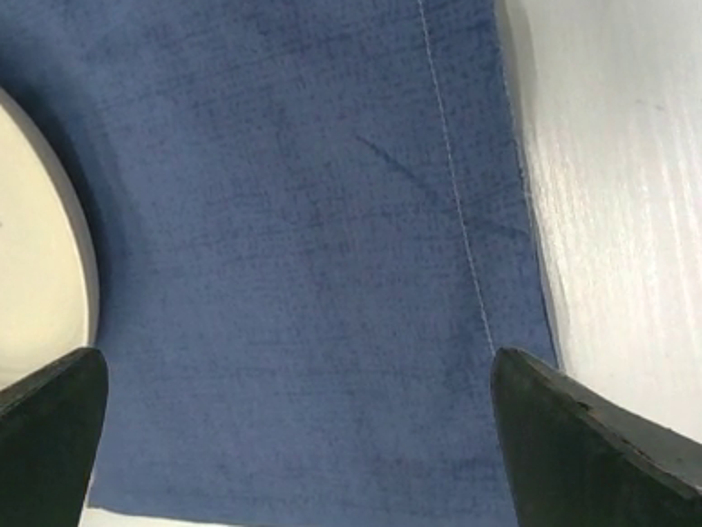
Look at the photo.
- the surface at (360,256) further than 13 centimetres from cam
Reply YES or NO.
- YES.
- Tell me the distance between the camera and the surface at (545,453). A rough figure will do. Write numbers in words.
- Twelve centimetres.
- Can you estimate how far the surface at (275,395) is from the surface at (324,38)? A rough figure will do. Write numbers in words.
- Fifteen centimetres.
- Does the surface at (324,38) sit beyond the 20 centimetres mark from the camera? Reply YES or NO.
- YES.
